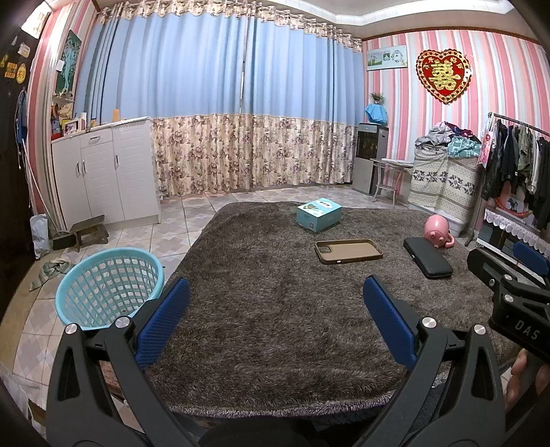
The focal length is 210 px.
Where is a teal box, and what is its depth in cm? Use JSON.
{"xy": [318, 215], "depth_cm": 50.0}
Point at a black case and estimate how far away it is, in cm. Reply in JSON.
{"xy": [434, 266], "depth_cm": 34.4}
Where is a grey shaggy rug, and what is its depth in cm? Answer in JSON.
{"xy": [277, 333], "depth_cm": 24.5}
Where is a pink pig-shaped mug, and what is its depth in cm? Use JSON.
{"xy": [436, 228], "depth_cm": 43.3}
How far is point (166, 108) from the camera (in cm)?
182.1
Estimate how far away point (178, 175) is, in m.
2.179
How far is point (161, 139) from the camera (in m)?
1.938
